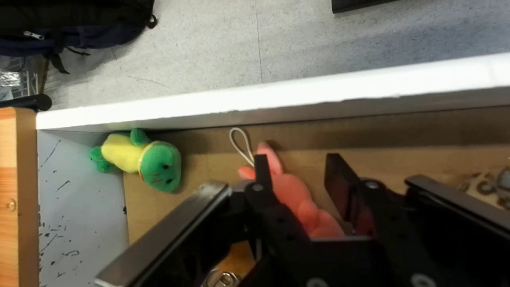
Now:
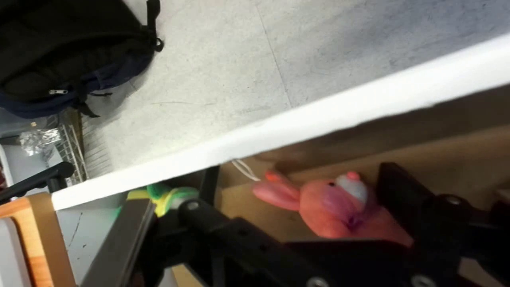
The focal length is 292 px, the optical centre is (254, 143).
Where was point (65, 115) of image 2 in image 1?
[32, 62]
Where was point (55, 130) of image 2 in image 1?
[16, 74]
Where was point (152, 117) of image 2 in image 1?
[124, 89]
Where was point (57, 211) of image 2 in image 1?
[38, 130]
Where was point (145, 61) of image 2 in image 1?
[133, 33]
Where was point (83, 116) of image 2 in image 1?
[50, 69]
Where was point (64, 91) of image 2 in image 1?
[41, 36]
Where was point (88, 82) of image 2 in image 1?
[68, 36]
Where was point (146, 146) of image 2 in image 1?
hidden
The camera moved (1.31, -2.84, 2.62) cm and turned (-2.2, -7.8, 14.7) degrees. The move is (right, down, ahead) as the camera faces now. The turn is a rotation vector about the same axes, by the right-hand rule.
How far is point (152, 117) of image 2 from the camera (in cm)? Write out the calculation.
Match in image 1: (124, 89)
Lens distortion: small
Without the rotation = (124, 89) rotated by (2.2, 7.8, -14.7) degrees = (158, 109)
Shift in y = 109 - 117 = -8 px, too small to triangulate
Depth ≈ 93.3 cm
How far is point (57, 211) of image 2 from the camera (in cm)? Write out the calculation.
Match in image 1: (38, 130)
Lens distortion: small
Without the rotation = (38, 130) rotated by (2.2, 7.8, -14.7) degrees = (96, 166)
Shift in y = 166 - 211 = -45 px
Pixels from centre = 166 - 143 = 23 px
Depth = (focal length × move down - pixels from centre × move ahead) / shift = (292 × (-2.84) - 23 × 2.62) / (-45) = (-829.28 - 60.26) / (-45) = -889.54 / (-45) = 19.8 cm
